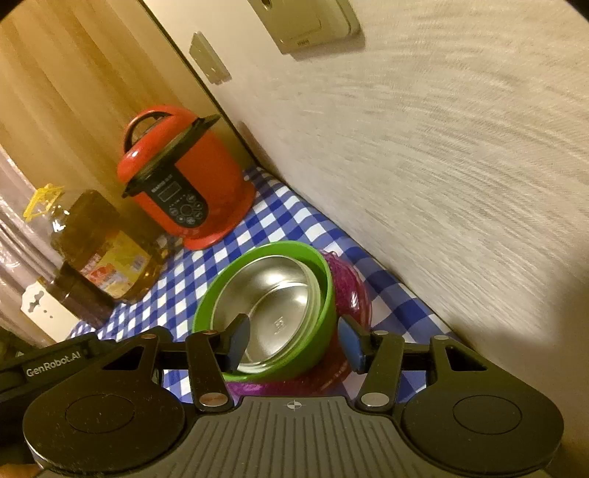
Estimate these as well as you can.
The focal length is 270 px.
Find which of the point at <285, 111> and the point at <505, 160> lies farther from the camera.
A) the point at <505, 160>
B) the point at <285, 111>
B

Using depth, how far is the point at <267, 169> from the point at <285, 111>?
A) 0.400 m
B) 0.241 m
A

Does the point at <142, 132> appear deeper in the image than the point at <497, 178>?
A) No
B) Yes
B

